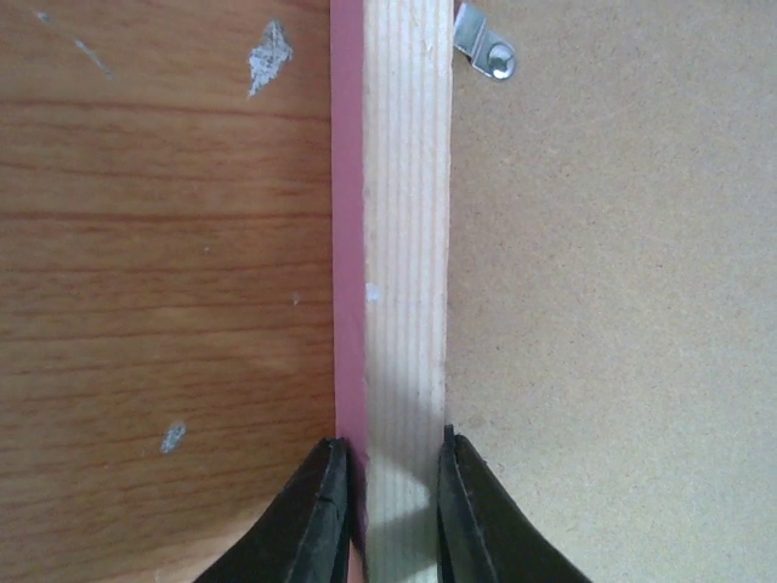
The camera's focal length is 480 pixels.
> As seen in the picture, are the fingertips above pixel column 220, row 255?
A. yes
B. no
B
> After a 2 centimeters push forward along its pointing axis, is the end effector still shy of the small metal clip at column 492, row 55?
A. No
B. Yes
B
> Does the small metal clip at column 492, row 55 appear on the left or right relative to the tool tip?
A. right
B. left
A
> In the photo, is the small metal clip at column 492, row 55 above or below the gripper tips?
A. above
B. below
A
